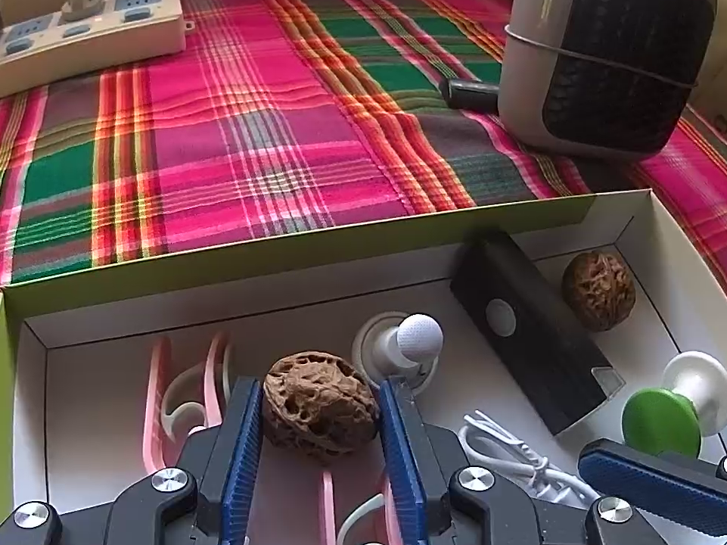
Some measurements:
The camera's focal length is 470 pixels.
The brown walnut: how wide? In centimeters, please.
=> 2.7cm
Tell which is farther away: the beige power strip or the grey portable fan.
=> the beige power strip
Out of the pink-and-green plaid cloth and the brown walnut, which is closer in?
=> the brown walnut
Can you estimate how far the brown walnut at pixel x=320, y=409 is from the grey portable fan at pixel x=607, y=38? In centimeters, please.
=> 19.9cm
